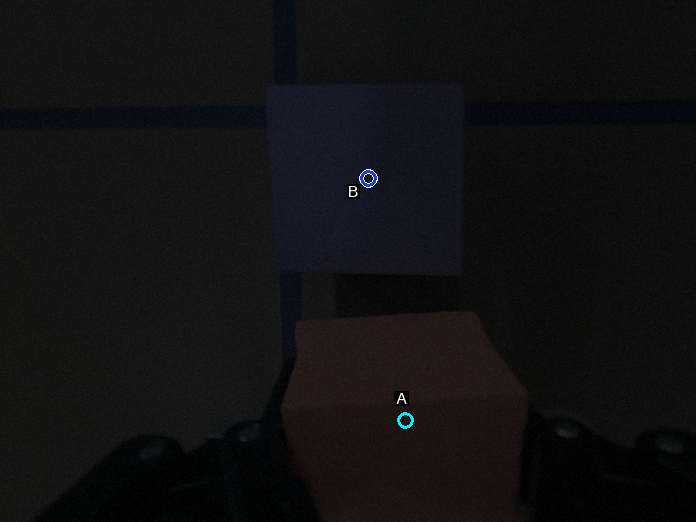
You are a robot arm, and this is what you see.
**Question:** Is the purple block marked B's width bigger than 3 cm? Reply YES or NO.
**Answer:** YES.

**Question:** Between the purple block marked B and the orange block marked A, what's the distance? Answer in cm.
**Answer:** 7.7

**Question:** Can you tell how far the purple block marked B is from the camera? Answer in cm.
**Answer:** 16.0

